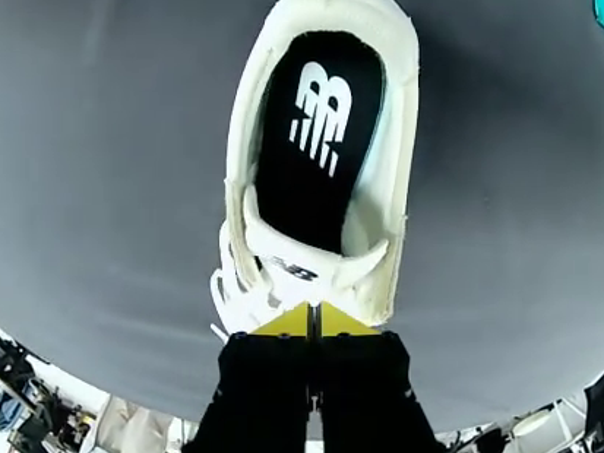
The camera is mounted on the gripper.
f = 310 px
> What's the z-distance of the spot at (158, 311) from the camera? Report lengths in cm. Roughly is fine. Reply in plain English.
The distance from the camera to the spot at (158, 311) is 29cm.
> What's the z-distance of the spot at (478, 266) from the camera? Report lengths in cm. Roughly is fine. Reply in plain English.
The distance from the camera to the spot at (478, 266) is 25cm.
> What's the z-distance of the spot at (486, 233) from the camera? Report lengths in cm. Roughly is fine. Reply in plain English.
The distance from the camera to the spot at (486, 233) is 23cm.
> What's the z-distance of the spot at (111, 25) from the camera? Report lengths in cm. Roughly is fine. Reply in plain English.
The distance from the camera to the spot at (111, 25) is 16cm.
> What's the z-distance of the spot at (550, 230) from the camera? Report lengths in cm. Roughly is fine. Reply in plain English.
The distance from the camera to the spot at (550, 230) is 23cm.
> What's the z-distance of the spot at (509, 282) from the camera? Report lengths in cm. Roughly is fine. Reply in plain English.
The distance from the camera to the spot at (509, 282) is 26cm.
